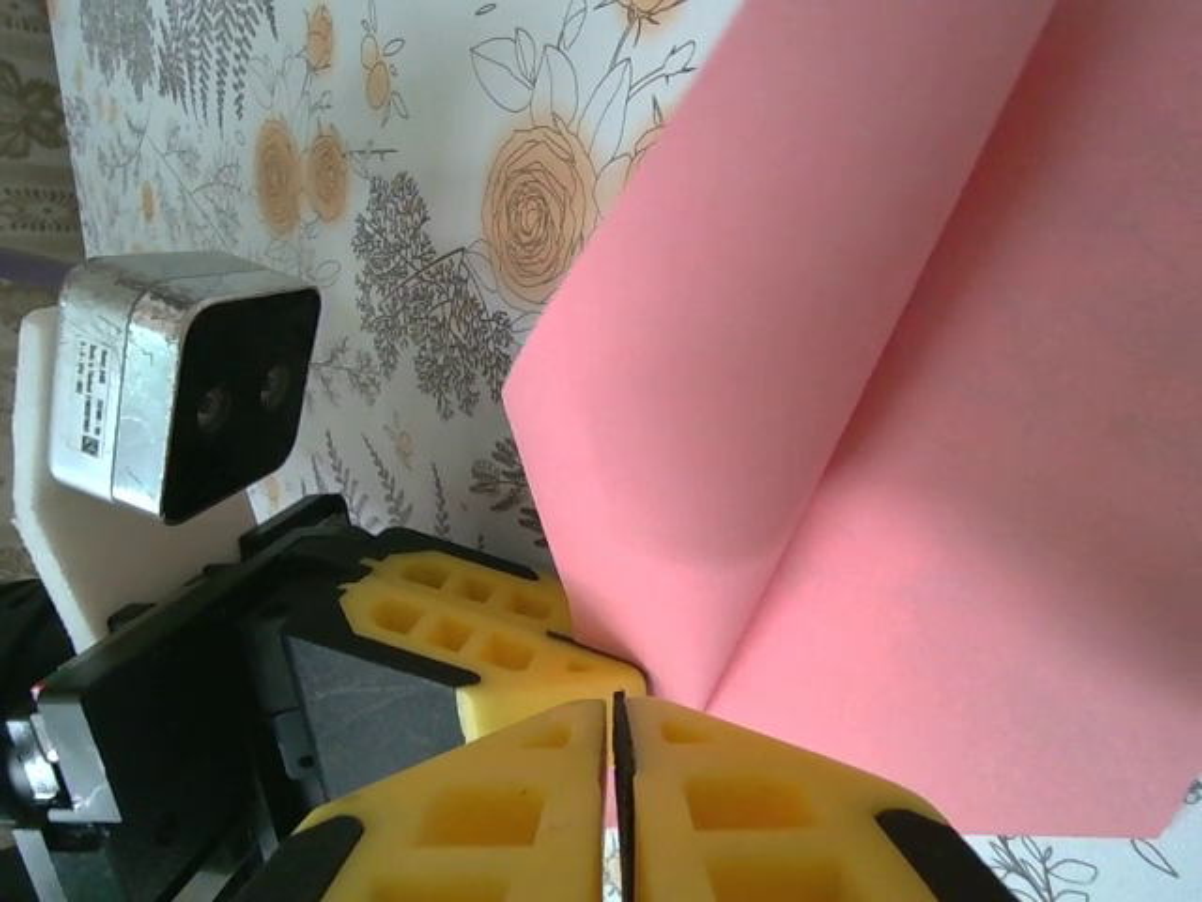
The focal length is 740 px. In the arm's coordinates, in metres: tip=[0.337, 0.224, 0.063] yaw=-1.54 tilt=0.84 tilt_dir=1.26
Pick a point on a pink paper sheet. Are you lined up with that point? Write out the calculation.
Pink paper sheet: pixel (979, 628)
Where the gripper would land if lowered vertically: (826, 613)
Offset right in the picture: about 0.025 m
Offset up in the picture: about 0.004 m
Picture right, in the arm's axes = (cos(yaw), sin(yaw)) = (cos(-1.54), sin(-1.54)) = (0.031, -1.000)
Picture up, in the arm's axes = (-sin(yaw), cos(yaw)) = (1.000, 0.031)
Move = offset right * picture right + offset up * picture up = 0.025 * (0.031, -1.000) + 0.004 * (1.000, 0.031) = (0.005, -0.025) m
New position = tip + move = (0.337, 0.224) + (0.005, -0.025) = (0.342, 0.199) m
Distance to move = sqrt(0.005^2 + (-0.025)^2) = 0.025 m
Lined up (within 0.02 m)? 0.025 >= 0.02, so no
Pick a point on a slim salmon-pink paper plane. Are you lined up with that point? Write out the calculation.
Slim salmon-pink paper plane: pixel (853, 399)
Where the gripper would land if lowered vertically: (826, 613)
Offset right in the picture: about 0.004 m
Offset up in the picture: about 0.038 m
Picture right, in the arm's axes = (cos(yaw), sin(yaw)) = (cos(-1.54), sin(-1.54)) = (0.031, -1.000)
Picture up, in the arm's axes = (-sin(yaw), cos(yaw)) = (1.000, 0.031)
Move = offset right * picture right + offset up * picture up = 0.004 * (0.031, -1.000) + 0.038 * (1.000, 0.031) = (0.038, -0.003) m
New position = tip + move = (0.337, 0.224) + (0.038, -0.003) = (0.375, 0.221) m
Distance to move = sqrt(0.038^2 + (-0.003)^2) = 0.038 m
Lined up (within 0.02 m)? 0.038 >= 0.02, so no
